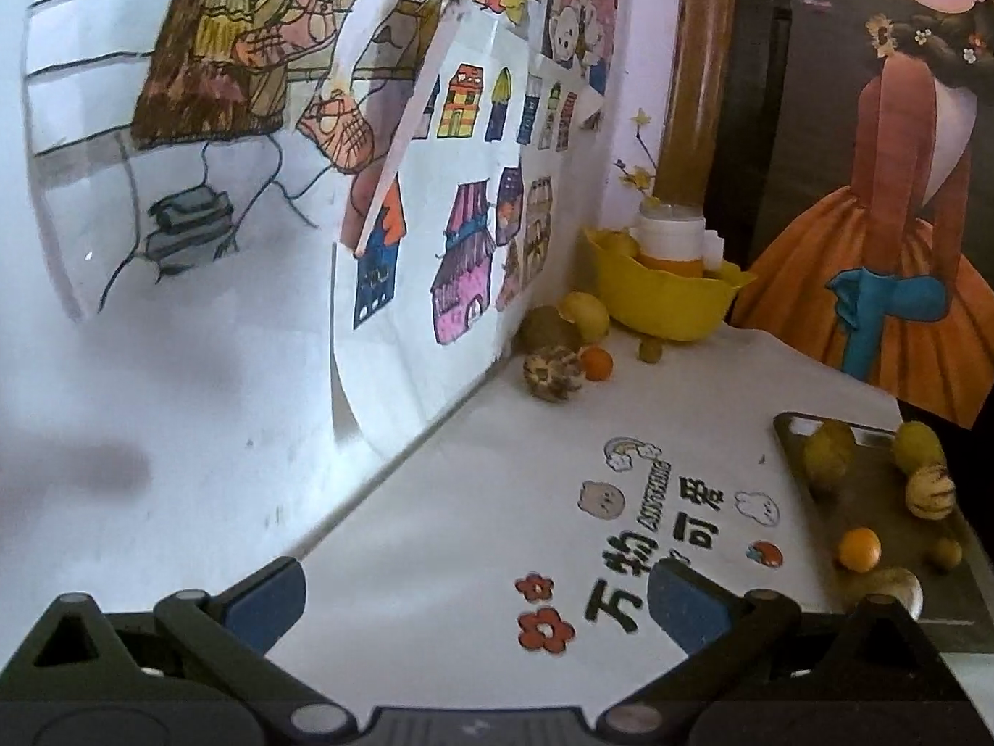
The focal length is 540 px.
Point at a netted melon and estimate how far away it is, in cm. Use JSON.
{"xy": [552, 374], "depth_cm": 45.8}
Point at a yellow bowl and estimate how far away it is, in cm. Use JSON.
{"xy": [668, 293], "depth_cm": 55.6}
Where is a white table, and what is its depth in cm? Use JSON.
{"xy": [472, 496], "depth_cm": 35.7}
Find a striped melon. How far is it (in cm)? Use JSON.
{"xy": [930, 494], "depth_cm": 34.3}
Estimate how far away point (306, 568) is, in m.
0.281
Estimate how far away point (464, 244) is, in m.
0.348
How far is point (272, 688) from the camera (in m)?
0.065
